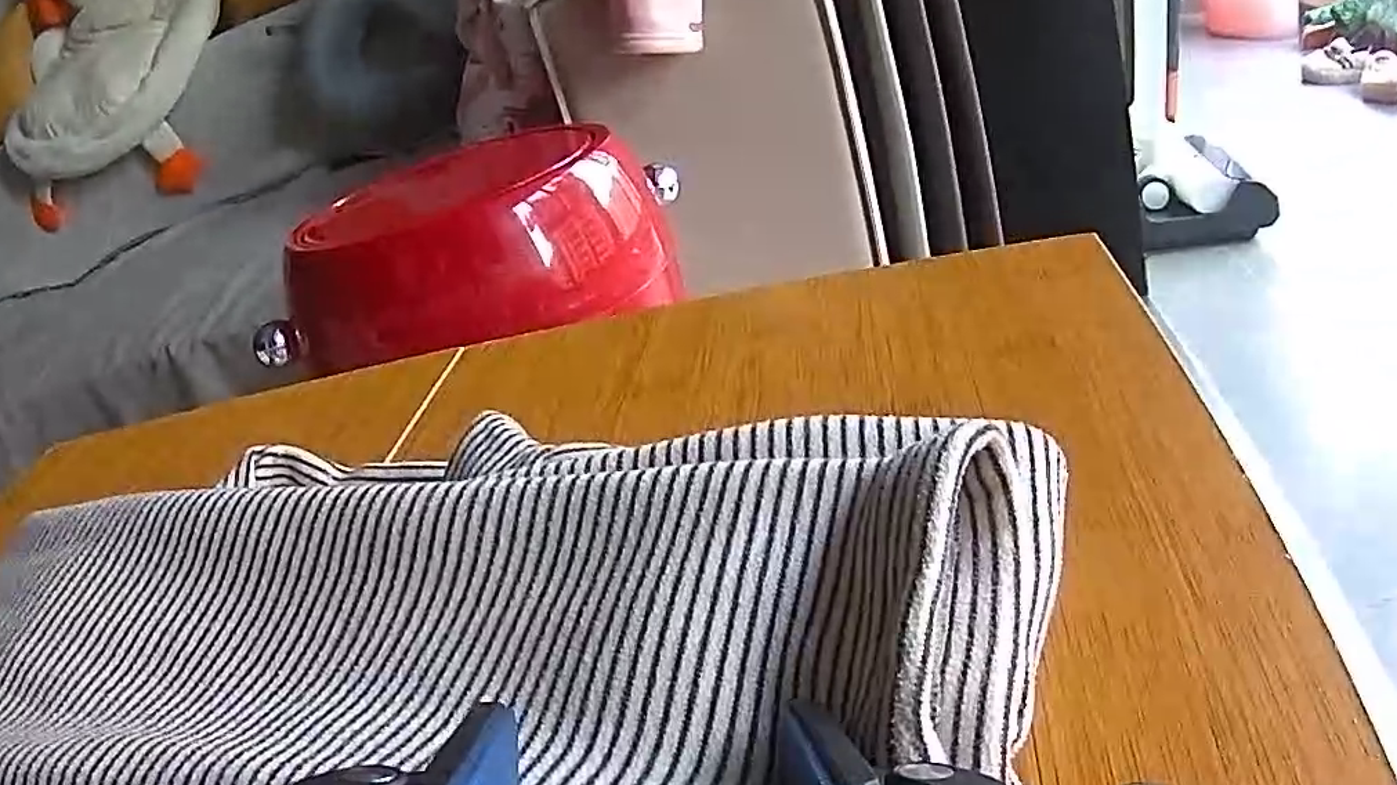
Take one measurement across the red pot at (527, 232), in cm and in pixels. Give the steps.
Real span ≈ 24.8 cm
Edge pixels: (286, 281), (664, 203)
Span in pixels = √((664 - 286)² + (281 - 203)²) = 386 px
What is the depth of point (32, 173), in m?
1.554
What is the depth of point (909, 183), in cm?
100.4
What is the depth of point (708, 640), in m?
0.172
